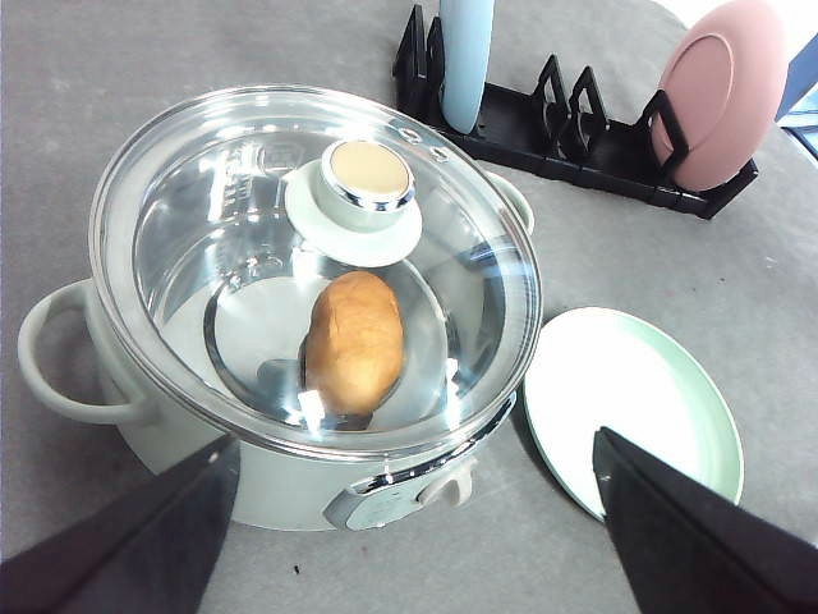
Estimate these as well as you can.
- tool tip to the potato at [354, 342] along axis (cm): 19.9
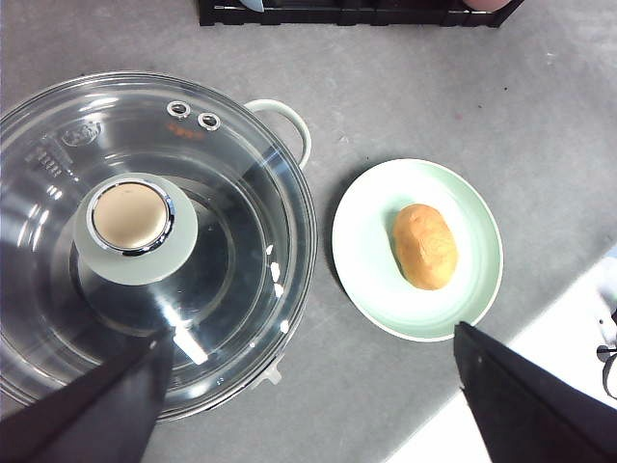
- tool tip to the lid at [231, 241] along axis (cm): 28.4
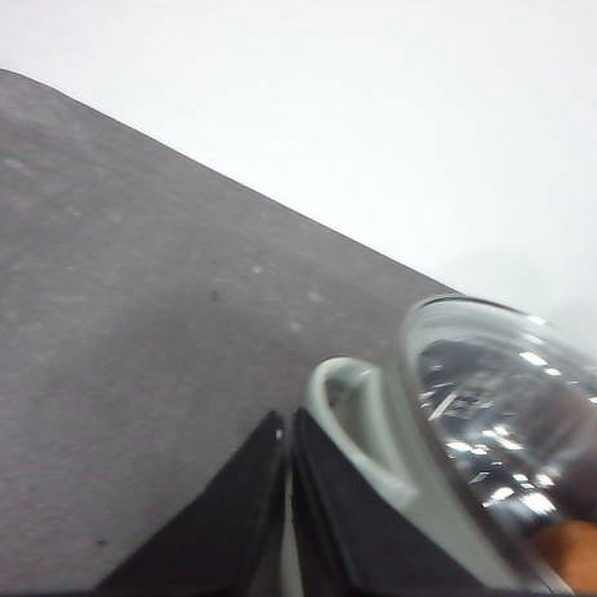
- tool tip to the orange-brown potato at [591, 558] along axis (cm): 10.6
